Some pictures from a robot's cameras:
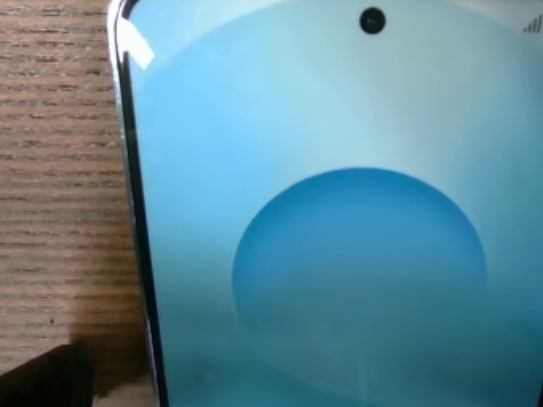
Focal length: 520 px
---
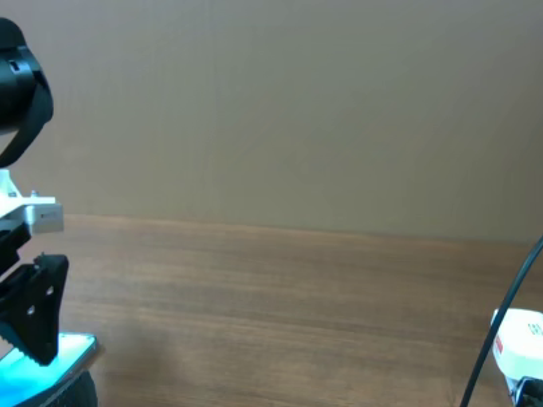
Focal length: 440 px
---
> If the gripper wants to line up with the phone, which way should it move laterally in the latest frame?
left
